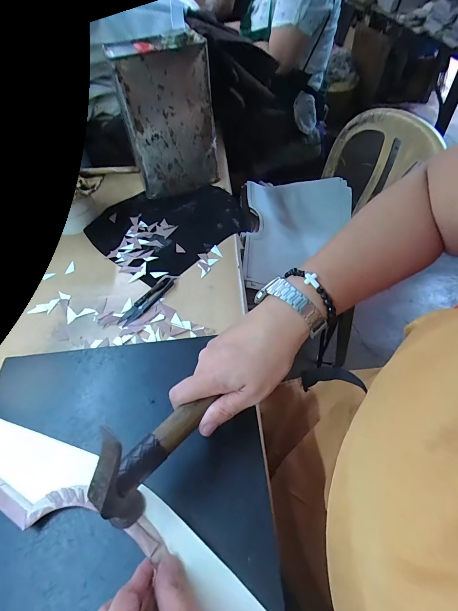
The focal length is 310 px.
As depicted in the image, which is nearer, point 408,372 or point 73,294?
point 408,372

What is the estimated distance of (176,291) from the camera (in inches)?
18.20

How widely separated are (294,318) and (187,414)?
125 millimetres

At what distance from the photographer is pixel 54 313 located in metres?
0.45

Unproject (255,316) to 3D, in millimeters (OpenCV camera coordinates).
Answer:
(24, 10, 284)

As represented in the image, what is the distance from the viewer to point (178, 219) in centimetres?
57.1

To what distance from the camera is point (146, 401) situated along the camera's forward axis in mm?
340

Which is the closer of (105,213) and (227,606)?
(227,606)

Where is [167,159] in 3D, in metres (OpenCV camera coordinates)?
(-0.112, -0.269, 0.576)

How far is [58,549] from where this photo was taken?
263 millimetres

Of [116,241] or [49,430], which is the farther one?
[116,241]

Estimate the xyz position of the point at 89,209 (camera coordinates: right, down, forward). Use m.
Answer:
(-0.253, -0.174, 0.570)

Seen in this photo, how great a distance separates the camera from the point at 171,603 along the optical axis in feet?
0.69

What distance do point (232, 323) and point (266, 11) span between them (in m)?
1.08

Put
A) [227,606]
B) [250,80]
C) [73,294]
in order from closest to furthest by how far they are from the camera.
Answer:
[227,606] → [73,294] → [250,80]

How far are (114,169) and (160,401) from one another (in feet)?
1.39

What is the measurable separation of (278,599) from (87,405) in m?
0.24

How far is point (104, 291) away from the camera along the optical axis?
1.563 ft

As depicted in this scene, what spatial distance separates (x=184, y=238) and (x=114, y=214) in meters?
0.16

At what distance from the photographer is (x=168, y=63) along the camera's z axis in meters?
0.48

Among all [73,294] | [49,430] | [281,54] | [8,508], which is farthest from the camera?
[281,54]

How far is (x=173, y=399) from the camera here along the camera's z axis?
0.937 feet

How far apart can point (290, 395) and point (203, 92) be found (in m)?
0.52
